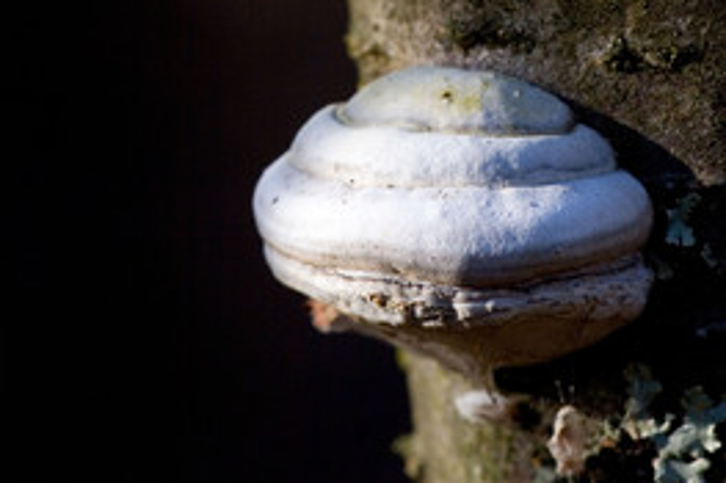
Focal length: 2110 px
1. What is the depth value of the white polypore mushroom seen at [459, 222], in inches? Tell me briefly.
The camera is 20.4 inches from the white polypore mushroom seen at [459, 222].
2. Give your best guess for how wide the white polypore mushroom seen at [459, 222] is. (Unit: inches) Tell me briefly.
roughly 3.9 inches
